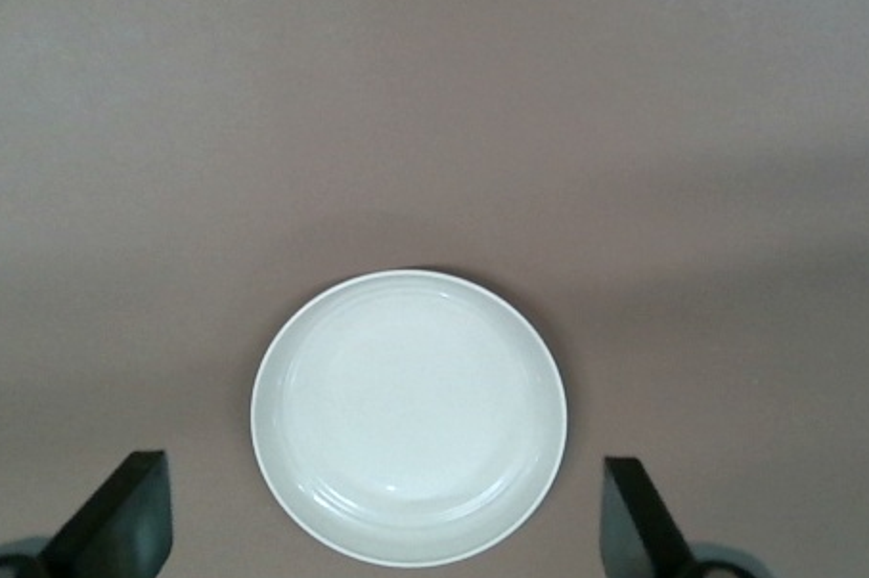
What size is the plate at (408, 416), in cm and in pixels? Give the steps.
Actual span ≈ 19.5 cm
Opposite edges: (251, 418), (565, 418)
Span in pixels = 565 - 251 = 314 px
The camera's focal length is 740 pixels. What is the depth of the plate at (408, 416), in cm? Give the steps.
Distance from the camera = focal length · actual span / span in pixels = 740 · 19.5 / 314 = 46.0 cm
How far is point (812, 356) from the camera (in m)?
0.47
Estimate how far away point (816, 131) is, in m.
0.45
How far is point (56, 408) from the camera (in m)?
0.49
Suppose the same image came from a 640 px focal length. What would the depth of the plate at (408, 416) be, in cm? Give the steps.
Distance from the camera = focal length · actual span / span in pixels = 640 · 19.5 / 314 = 39.7 cm
